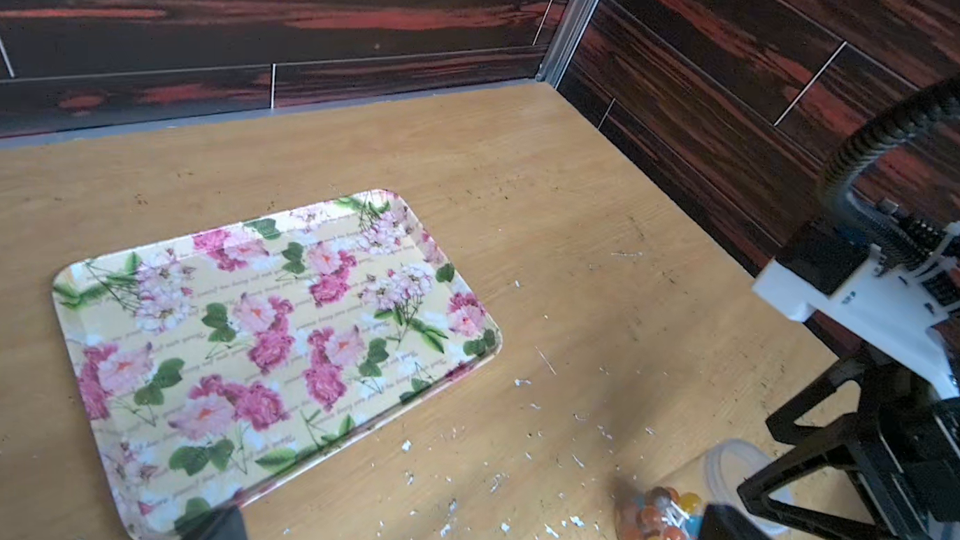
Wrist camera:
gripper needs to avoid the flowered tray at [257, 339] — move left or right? right
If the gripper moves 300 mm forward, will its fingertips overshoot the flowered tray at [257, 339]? yes
